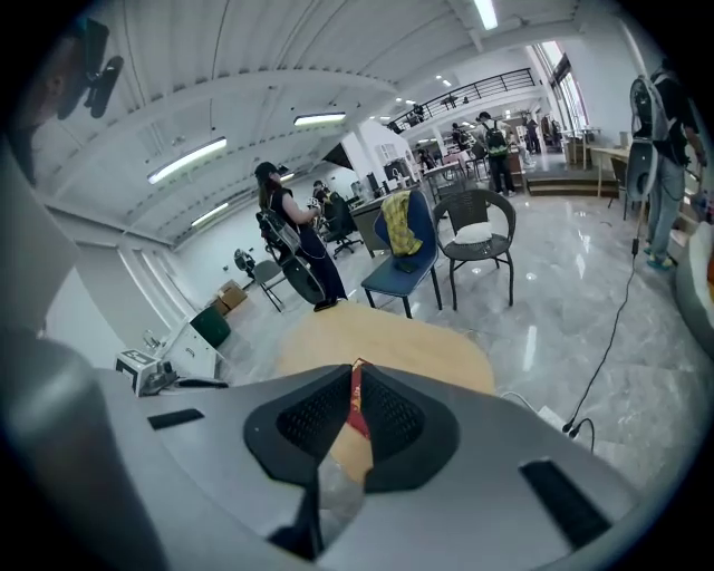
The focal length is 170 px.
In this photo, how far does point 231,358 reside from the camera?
1.869m

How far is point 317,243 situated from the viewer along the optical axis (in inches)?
50.92

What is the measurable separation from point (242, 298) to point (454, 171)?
6.129 m

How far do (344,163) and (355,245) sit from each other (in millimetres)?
3514

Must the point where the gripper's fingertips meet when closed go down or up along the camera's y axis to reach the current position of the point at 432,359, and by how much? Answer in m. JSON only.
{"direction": "down", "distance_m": 0.171}

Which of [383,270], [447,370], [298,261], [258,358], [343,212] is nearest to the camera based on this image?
[447,370]

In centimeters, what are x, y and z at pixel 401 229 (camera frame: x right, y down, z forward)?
(26.6, -34.1, 100.2)

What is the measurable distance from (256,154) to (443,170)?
4100mm

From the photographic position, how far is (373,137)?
3800 mm

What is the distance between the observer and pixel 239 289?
160.26 inches

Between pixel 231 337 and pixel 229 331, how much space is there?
0.265m

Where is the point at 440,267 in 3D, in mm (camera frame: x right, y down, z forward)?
(794, -163, 1534)

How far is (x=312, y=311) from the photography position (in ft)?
3.303

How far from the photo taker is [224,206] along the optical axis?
3798mm

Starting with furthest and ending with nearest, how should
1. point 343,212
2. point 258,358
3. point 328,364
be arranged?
point 343,212 → point 258,358 → point 328,364

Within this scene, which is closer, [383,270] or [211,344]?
[383,270]

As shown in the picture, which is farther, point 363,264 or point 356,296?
point 363,264

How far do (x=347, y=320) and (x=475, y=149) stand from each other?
3.980 m

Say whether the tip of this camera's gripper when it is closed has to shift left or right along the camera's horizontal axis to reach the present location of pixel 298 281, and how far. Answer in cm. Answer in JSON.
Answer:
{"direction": "left", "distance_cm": 48.7}

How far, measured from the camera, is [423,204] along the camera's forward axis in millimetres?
850

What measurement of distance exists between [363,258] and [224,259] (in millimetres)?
4161

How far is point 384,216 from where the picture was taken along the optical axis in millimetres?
1063

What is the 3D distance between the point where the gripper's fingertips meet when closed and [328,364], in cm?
57.4

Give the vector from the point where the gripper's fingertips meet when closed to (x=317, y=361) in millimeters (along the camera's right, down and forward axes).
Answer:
(-160, 266, 534)

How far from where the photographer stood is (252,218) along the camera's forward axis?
14.015ft

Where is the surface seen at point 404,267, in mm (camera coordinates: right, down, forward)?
(279, -102, 993)

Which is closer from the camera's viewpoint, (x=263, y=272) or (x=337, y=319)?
(x=337, y=319)
